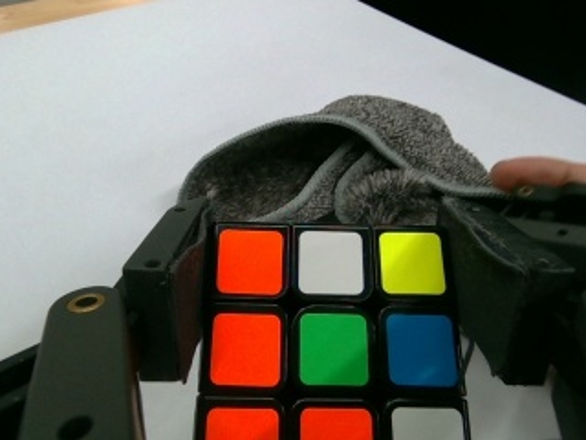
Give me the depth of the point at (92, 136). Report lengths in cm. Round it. 25cm
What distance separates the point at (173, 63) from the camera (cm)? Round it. 32cm
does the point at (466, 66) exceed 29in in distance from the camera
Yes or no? no
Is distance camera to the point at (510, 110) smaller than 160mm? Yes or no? no
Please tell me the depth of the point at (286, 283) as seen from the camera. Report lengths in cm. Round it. 8cm
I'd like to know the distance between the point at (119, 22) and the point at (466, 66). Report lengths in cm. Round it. 34cm
